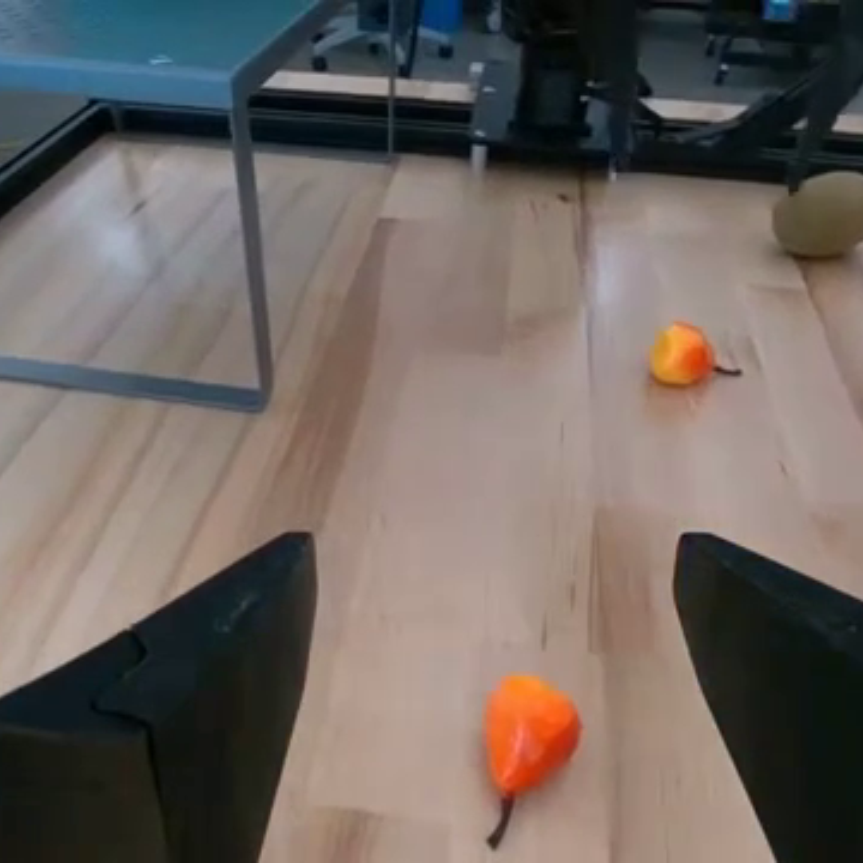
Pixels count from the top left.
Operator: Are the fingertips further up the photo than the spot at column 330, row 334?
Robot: no
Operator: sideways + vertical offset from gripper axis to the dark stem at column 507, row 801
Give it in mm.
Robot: right: 13 mm, down: 129 mm
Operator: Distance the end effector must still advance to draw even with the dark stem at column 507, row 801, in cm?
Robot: 8.7 cm
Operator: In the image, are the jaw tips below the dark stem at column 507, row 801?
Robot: no
